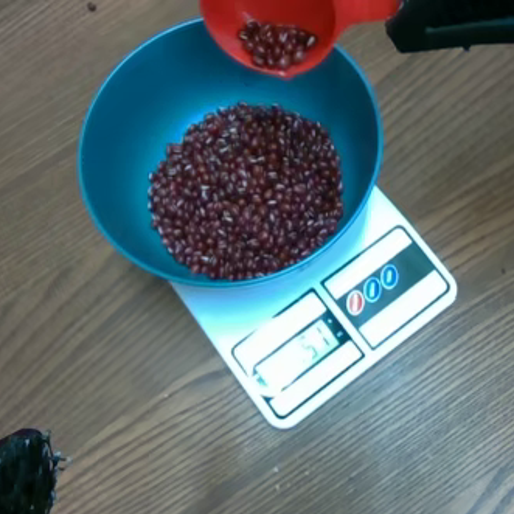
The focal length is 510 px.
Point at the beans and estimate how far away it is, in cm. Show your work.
Pixel: (247, 191)
Endpoints: (162, 239), (333, 144)
Apparent size = sqrt((333 - 162)^2 + (239 - 144)^2) = 196 px
True size: about 12.6 cm
Distance = focal length * true size / apparent size = 510 * 12.6 / 196 = 32.8 cm
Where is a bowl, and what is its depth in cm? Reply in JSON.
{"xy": [112, 156], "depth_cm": 30.3}
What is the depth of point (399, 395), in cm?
33.2
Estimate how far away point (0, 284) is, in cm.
37.1
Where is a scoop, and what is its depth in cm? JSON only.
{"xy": [274, 36], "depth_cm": 23.9}
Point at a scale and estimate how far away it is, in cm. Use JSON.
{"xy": [382, 303], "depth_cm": 33.2}
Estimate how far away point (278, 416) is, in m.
0.318
